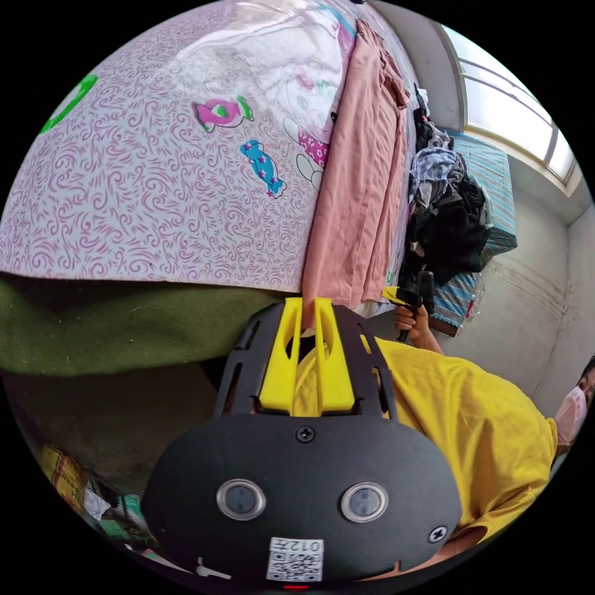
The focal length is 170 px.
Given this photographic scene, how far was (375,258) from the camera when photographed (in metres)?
0.300

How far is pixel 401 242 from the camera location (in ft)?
2.030

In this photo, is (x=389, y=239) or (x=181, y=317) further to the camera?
(x=389, y=239)

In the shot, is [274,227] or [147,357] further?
[274,227]

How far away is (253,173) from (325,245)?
87 mm

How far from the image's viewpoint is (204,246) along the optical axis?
0.264 feet

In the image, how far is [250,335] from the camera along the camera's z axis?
0.091 meters

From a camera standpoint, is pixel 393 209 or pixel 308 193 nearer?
pixel 308 193

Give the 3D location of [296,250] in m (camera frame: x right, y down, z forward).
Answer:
(-0.002, -0.043, 0.141)

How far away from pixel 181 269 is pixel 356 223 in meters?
0.188

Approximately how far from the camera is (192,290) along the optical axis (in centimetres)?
8.5

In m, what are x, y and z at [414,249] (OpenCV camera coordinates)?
(0.588, -0.268, 0.752)

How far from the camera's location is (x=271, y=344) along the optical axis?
0.085 metres

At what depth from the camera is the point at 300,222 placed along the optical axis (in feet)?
0.440

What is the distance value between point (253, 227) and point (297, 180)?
0.183ft

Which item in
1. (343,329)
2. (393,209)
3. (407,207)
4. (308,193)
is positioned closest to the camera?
(343,329)

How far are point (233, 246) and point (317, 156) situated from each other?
111 millimetres

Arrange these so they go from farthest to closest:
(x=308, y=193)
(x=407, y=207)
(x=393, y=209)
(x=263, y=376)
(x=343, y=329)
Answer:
(x=407, y=207)
(x=393, y=209)
(x=308, y=193)
(x=343, y=329)
(x=263, y=376)

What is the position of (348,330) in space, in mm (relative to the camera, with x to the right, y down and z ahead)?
(28, 16, 95)

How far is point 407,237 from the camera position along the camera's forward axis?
2.290 ft

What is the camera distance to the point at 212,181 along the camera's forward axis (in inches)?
2.73

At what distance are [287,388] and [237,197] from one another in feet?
0.335

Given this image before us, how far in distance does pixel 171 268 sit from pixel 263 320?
0.057 m
